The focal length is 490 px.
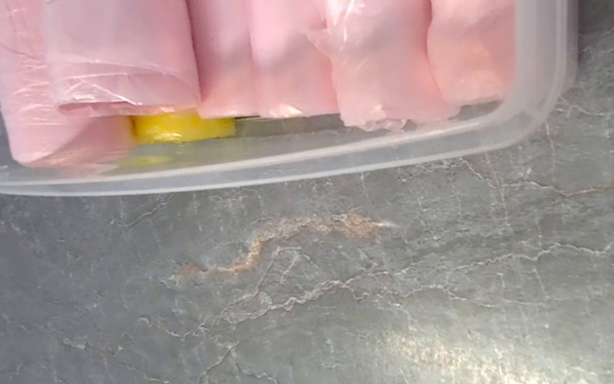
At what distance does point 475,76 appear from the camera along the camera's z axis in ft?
0.473

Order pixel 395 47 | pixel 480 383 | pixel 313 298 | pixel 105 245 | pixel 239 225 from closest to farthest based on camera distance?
pixel 395 47 → pixel 480 383 → pixel 313 298 → pixel 239 225 → pixel 105 245

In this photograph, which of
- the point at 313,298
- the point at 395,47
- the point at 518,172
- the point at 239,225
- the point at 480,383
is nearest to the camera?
the point at 395,47

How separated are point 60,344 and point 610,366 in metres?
0.430

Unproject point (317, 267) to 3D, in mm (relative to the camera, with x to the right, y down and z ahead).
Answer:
(8, 37, 269)

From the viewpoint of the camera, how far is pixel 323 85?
19.2 cm

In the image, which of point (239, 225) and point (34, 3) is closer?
point (34, 3)

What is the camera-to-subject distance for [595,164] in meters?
0.169

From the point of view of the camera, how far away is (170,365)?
0.369m

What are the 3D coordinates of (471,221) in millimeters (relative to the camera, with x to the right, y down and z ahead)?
(73, 12, 207)

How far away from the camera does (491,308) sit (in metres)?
0.206

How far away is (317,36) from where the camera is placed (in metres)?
0.180

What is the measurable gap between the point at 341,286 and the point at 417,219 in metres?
0.059

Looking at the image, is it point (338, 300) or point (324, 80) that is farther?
point (338, 300)

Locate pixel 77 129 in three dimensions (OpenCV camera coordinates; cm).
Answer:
(-9.4, -2.6, 24.3)

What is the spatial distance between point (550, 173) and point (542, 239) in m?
0.026

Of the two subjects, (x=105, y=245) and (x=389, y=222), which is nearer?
(x=389, y=222)

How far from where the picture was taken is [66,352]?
0.461 m

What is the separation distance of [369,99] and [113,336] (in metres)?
0.314

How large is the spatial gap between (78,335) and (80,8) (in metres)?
0.308

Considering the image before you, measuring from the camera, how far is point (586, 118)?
0.555ft

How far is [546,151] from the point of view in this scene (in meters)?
0.181

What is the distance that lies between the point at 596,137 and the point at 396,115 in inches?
3.06
